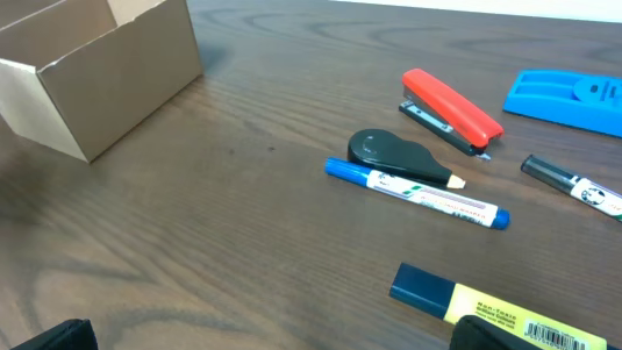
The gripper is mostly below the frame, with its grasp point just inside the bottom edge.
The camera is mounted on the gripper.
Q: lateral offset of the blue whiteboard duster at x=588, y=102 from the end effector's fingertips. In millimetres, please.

265 millimetres to the right

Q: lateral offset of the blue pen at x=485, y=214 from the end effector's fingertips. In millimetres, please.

150 millimetres to the right

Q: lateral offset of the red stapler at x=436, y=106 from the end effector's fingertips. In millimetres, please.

144 millimetres to the right

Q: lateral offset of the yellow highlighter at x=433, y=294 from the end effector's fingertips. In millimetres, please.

96 millimetres to the right

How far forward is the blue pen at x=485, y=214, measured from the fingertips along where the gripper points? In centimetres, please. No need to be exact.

17 centimetres

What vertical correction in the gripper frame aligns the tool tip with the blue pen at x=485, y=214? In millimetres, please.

42 millimetres down

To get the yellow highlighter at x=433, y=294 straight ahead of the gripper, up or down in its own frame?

down

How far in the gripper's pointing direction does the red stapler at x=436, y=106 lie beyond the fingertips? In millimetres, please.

263 millimetres

